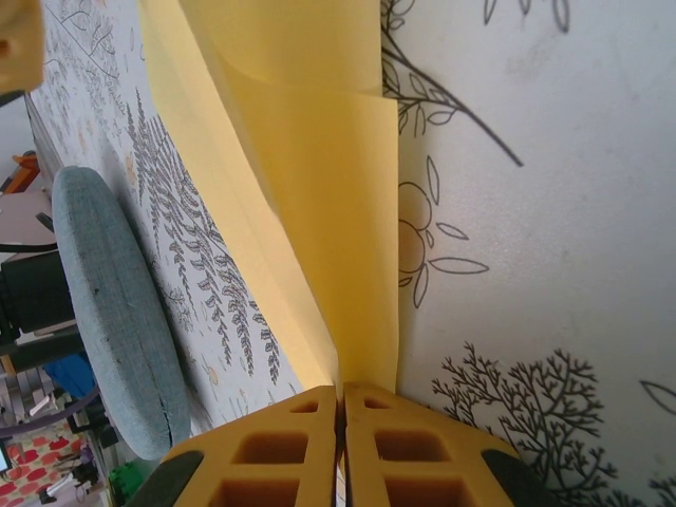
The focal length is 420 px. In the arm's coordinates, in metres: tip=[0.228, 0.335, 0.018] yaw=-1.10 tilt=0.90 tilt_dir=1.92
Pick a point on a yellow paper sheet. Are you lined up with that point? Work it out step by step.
Yellow paper sheet: at (278, 120)
Going straight down, the gripper lands at: (355, 396)
Offset right in the image ~ -0.011 m
Offset up in the image ~ 0.060 m
Image right, in the arm's axes = (cos(yaw), sin(yaw)) = (cos(-1.10), sin(-1.10)) = (0.454, -0.891)
Image up, in the arm's axes = (-sin(yaw), cos(yaw)) = (0.891, 0.454)
Move = offset right * image right + offset up * image up = -0.011 * (0.454, -0.891) + 0.060 * (0.891, 0.454) = (0.048, 0.037) m
New position = tip + move = (0.228, 0.335) + (0.048, 0.037) = (0.276, 0.372) m
Distance to move = sqrt(0.048**2 + 0.037**2) = 0.061 m
Lined up (within 0.02 m)? 0.061 >= 0.02, so no
